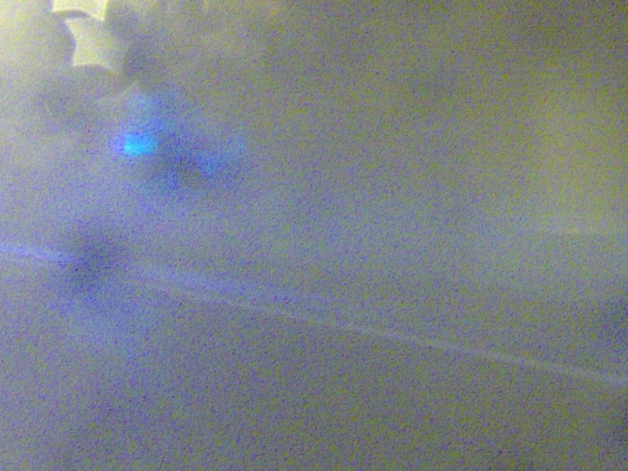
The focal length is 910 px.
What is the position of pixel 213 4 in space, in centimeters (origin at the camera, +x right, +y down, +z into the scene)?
(-124, -285, 1175)

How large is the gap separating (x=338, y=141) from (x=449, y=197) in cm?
182

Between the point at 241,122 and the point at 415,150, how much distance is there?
3.10 meters

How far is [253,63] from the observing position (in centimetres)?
1131

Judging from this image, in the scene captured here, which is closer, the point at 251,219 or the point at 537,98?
the point at 537,98

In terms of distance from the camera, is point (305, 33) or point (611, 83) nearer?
point (611, 83)

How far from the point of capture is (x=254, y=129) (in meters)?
11.4

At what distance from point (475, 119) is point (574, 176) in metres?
1.32

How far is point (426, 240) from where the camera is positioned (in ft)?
29.1

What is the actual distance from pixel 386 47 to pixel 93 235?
6479 millimetres

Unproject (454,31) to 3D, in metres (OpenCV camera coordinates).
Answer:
(1.35, -1.91, 8.57)

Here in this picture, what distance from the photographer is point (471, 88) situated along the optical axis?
8.47 m

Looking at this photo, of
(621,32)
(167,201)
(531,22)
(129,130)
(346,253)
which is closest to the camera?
(621,32)

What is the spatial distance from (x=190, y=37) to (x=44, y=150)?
16.8ft

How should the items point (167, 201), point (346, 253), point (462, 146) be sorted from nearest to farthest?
point (462, 146)
point (346, 253)
point (167, 201)

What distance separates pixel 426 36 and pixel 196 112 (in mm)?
4502

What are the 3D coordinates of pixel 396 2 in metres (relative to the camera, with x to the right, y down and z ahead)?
(0.83, -2.31, 9.13)

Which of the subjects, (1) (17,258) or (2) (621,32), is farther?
(1) (17,258)

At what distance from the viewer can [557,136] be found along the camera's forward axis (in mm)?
7652

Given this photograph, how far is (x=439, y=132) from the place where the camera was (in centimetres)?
890

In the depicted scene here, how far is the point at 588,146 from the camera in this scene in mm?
7415

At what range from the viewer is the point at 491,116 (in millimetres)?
8287

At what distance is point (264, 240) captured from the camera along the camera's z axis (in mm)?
11117
